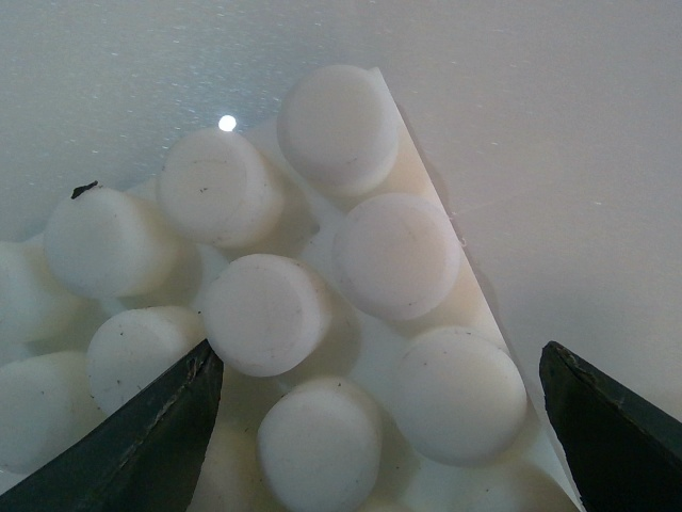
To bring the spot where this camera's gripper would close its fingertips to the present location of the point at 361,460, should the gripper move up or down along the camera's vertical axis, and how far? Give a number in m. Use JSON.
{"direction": "down", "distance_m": 0.018}

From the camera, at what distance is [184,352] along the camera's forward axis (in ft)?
0.316

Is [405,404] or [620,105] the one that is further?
[620,105]

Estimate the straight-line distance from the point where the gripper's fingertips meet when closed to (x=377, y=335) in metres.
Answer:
0.007

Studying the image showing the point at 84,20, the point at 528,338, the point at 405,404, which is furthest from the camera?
the point at 84,20

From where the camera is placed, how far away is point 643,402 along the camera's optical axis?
7.7 centimetres

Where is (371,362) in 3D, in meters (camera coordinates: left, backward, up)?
(-0.007, -0.105, -0.025)

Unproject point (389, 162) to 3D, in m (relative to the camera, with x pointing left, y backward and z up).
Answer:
(-0.011, -0.093, 0.022)

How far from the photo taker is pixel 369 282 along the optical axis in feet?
0.286

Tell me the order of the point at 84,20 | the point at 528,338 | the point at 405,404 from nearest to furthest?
the point at 405,404 → the point at 528,338 → the point at 84,20

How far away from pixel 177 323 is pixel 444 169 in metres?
0.078

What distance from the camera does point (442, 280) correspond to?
86 millimetres

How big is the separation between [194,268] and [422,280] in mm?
62

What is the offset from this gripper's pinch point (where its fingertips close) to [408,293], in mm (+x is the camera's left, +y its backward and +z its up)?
(-6, 14, 16)

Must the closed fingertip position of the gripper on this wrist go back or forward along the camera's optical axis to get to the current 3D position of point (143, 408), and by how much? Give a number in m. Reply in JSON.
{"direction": "back", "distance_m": 0.028}

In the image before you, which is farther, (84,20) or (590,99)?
(84,20)

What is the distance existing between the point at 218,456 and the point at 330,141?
0.248 feet

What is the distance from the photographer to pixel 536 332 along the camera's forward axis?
4.23 inches

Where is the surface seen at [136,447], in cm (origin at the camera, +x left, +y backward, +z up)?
(3.2, -6.6, -2.9)

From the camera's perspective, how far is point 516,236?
111mm

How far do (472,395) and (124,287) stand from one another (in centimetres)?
8.2

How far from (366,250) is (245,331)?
31mm

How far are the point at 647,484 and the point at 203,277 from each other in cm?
10.2

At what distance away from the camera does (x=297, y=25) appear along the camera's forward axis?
0.122 m

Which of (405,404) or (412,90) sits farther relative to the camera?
(412,90)

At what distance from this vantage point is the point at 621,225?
0.107 m

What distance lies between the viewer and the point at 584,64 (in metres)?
0.110
